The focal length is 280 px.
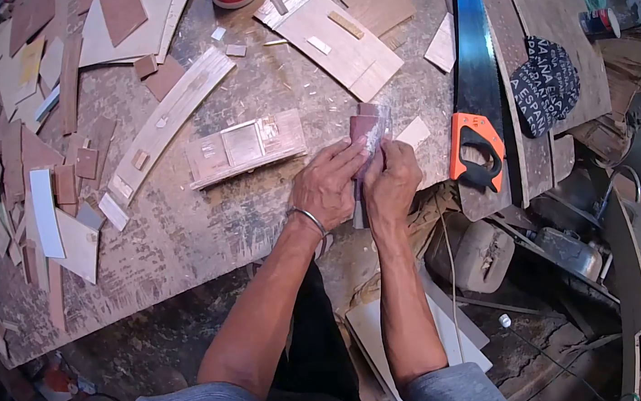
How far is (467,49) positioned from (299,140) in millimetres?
349

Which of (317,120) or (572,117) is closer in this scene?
(317,120)

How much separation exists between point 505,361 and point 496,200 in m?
0.84

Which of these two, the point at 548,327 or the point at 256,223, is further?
the point at 548,327

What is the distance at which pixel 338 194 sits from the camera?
381 millimetres

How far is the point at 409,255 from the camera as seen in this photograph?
362mm

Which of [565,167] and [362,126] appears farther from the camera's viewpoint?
[565,167]

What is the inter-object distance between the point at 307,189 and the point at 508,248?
3.293 feet

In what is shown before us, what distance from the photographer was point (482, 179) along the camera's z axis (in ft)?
1.51

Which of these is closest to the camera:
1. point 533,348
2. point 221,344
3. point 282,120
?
point 221,344

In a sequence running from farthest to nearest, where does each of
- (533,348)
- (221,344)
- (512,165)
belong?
(533,348) → (512,165) → (221,344)

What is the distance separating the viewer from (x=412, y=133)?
44.2 cm

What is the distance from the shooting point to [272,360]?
25.9 centimetres

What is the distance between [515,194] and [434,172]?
22.0cm

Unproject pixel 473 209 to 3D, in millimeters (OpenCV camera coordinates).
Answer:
(316, 15, 516)

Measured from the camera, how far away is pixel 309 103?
40.8cm

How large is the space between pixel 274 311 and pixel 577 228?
1.29m

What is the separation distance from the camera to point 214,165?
391 mm

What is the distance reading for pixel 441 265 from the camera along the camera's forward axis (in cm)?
115.1

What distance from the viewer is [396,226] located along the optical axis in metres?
0.37

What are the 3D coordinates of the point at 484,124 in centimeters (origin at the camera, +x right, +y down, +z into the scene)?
(29.1, -14.5, 43.0)

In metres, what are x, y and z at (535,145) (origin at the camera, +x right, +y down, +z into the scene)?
(0.478, -0.137, 0.483)

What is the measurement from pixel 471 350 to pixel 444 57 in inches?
37.42
